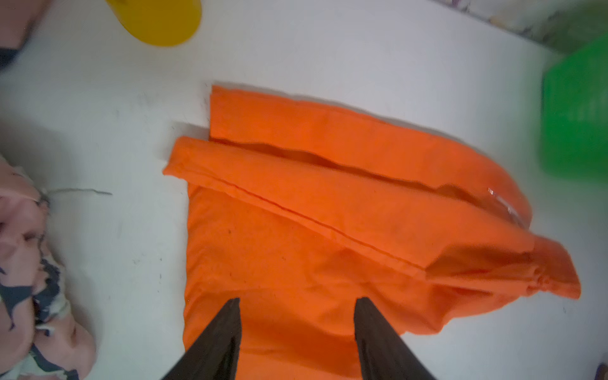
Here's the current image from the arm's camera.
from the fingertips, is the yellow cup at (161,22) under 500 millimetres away yes
